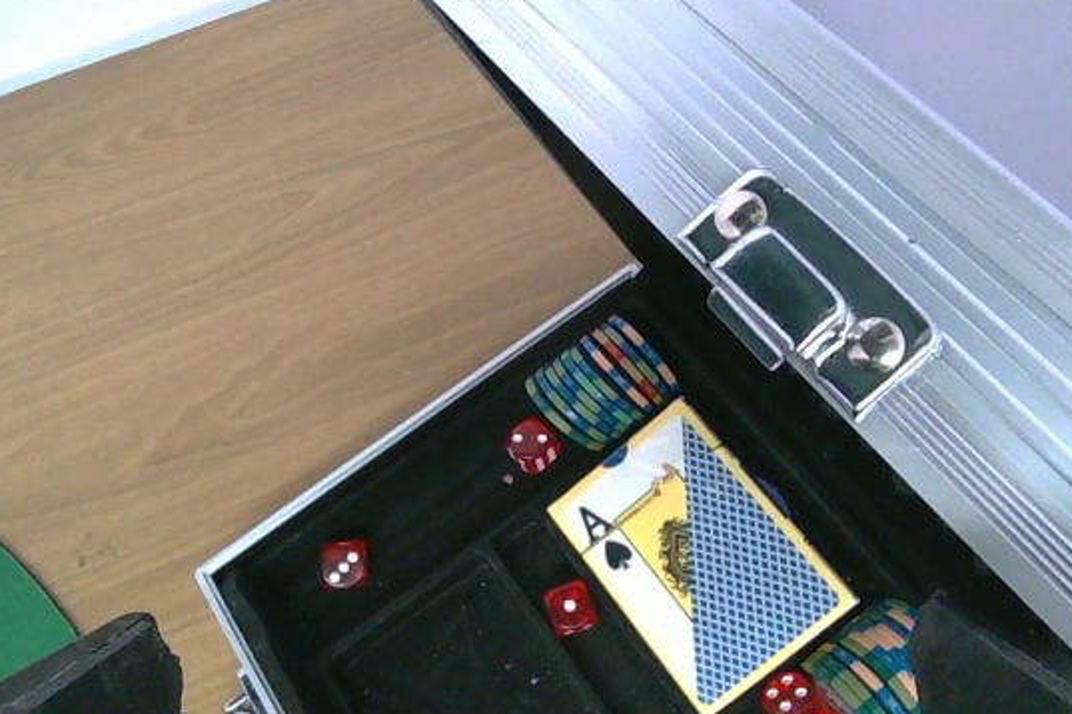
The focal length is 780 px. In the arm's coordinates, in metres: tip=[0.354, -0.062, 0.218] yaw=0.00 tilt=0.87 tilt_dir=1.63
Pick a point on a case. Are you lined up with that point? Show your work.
Case: pixel (859, 246)
Where the gripper would land if lowered straight down: (590, 701)
Error right in the picture: about 0.039 m
Error up in the picture: about 0.043 m
Picture right, in the arm's axes = (cos(yaw), sin(yaw)) = (cos(0.00), sin(0.00)) = (1.000, 0.000)
Picture up, in the arm's axes = (-sin(yaw), cos(yaw)) = (0.000, 1.000)
Move = error right * picture right + error up * picture up = 0.039 * (1.000, 0.000) + 0.043 * (0.000, 1.000) = (0.039, 0.043) m
New position = tip + move = (0.354, -0.062) + (0.039, 0.043) = (0.393, -0.019) m
Length of the move = sqrt(0.039^2 + 0.043^2) = 0.058 m
Lined up (within 0.02 m)? 0.058 >= 0.02, so no
